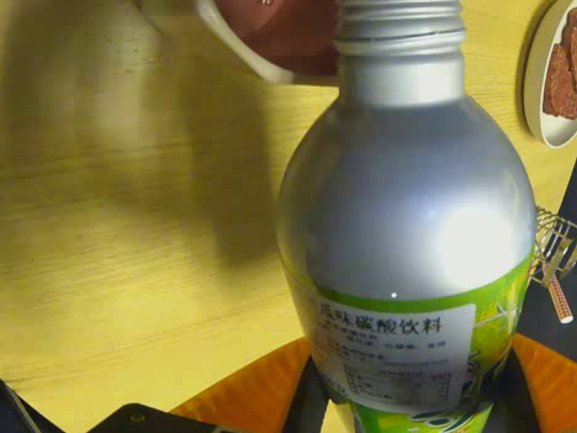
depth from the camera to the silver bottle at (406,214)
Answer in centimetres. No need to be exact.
~7 cm.
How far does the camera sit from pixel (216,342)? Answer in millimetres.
~306 mm.
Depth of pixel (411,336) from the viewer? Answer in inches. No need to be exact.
~3 in.
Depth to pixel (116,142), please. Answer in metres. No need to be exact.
~0.21 m.
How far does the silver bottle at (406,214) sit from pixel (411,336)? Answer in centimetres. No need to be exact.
~3 cm.
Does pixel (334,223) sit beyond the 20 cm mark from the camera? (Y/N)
N.
